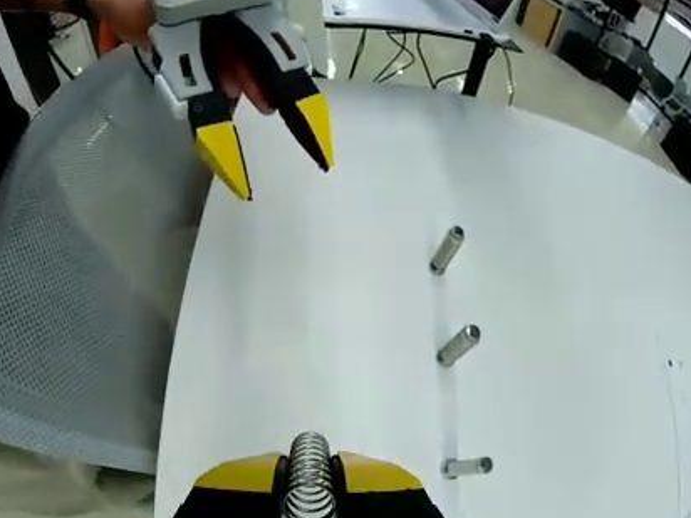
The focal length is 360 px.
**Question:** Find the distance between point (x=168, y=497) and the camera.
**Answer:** 19.2 cm

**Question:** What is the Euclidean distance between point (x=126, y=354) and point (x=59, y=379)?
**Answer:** 7.7 cm

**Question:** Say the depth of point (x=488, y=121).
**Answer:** 52.4 cm

